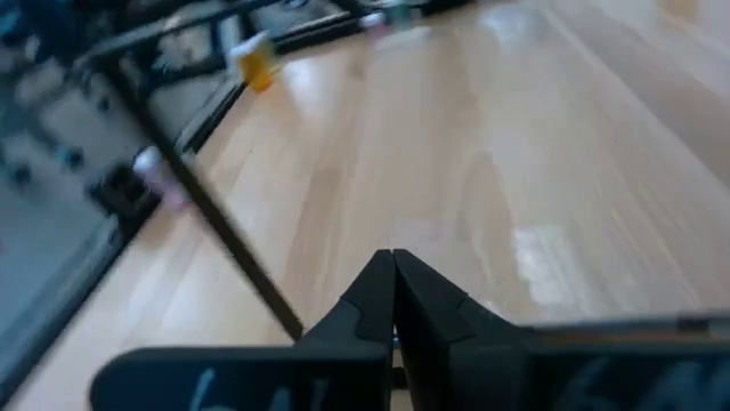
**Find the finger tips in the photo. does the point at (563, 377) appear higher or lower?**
lower

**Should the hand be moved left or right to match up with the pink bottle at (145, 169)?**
left

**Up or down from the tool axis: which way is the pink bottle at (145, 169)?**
down

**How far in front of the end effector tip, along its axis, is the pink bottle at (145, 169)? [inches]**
9.8

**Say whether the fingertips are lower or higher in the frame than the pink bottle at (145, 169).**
lower

